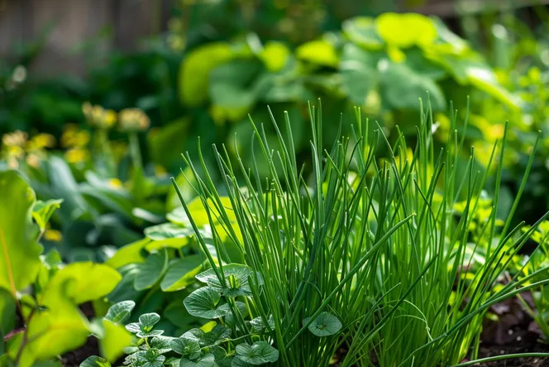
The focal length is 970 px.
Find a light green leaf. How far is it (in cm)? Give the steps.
Pixel: (83, 282)
Endpoints: (44, 290), (121, 275)
Apparent span = √((121 − 44)² + (290 − 275)²) = 78 px
Real span ≈ 5.8 cm
Depth = focal length × real span ÷ apparent span = 970 × 5.8 ÷ 78 = 72.1 cm
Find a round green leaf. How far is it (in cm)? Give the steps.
Pixel: (206, 303)
Endpoints: (183, 299), (229, 308)
Apparent span = √((229 − 183)² + (308 − 299)²) = 47 px
Real span ≈ 3.8 cm
Depth = focal length × real span ÷ apparent span = 970 × 3.8 ÷ 47 = 78.4 cm
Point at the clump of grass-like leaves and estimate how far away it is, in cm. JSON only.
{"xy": [359, 252], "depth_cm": 81.5}
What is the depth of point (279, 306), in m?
0.796
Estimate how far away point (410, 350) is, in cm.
85.7
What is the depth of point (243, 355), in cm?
77.3
